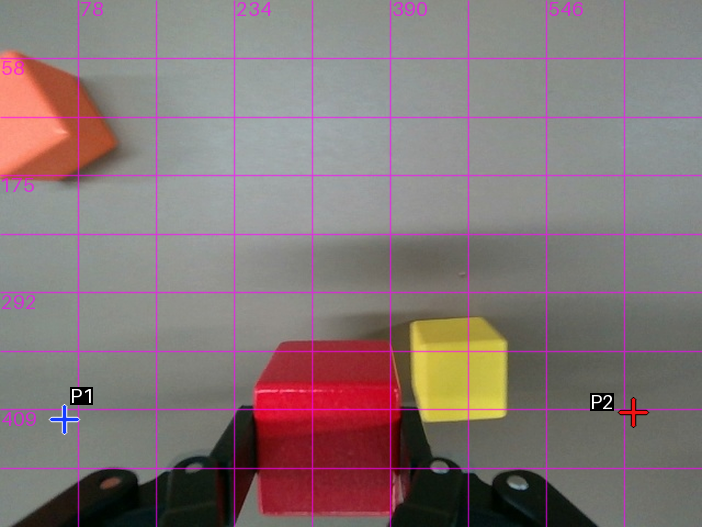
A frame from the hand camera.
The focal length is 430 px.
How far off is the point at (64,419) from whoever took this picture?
Somewhere near 306 mm.
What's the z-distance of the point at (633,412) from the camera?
Roughly 308 mm from the viewpoint.
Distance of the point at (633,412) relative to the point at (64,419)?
415 mm or so.
